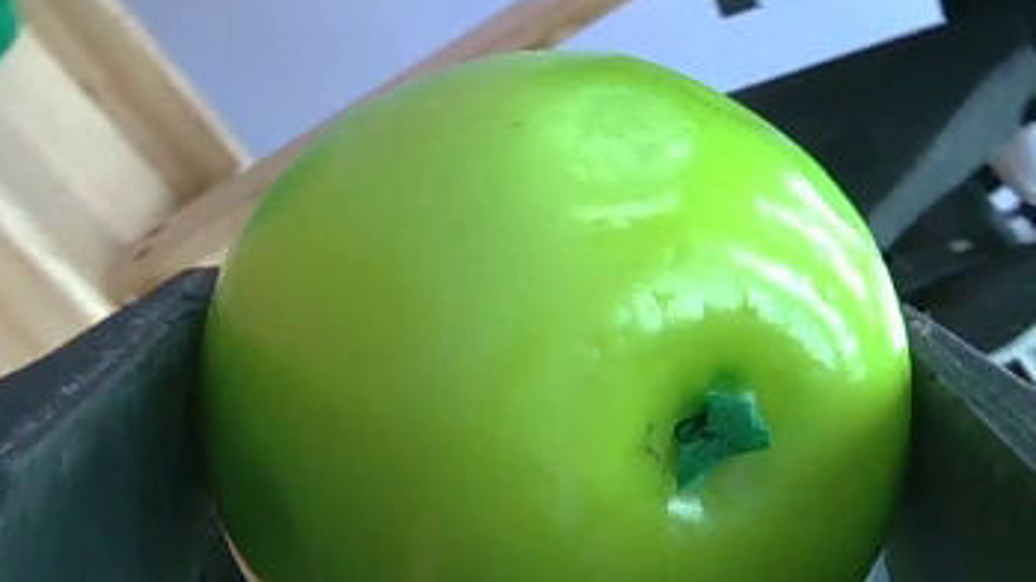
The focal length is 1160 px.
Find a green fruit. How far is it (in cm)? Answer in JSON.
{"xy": [520, 322], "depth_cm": 10.0}
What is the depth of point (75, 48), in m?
0.662
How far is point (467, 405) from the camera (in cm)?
9.9
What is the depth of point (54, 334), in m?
0.486
